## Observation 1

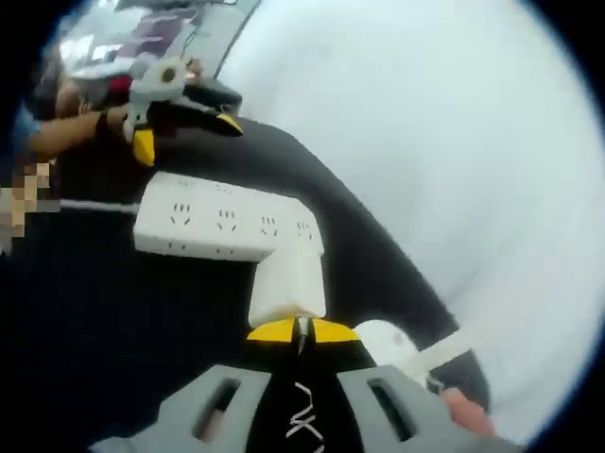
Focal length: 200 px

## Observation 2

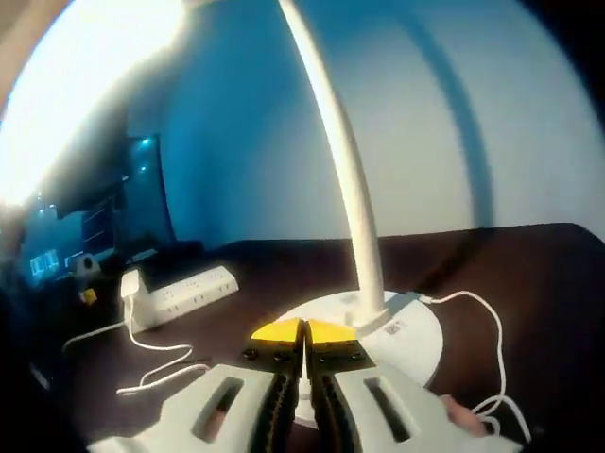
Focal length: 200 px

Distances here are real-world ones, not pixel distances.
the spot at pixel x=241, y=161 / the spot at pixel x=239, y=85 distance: 35.0cm.
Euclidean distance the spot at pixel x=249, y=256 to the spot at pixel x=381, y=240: 34.1cm.
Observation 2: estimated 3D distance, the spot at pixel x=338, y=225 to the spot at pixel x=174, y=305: 43.4cm.
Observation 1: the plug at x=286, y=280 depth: 12.8cm.
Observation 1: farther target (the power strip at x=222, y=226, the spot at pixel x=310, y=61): The spot at pixel x=310, y=61.
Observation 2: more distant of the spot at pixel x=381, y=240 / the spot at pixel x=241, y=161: The spot at pixel x=241, y=161.
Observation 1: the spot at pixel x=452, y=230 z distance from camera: 35.7cm.
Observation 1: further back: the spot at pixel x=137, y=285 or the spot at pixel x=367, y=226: The spot at pixel x=367, y=226.
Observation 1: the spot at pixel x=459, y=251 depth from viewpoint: 34.2cm.
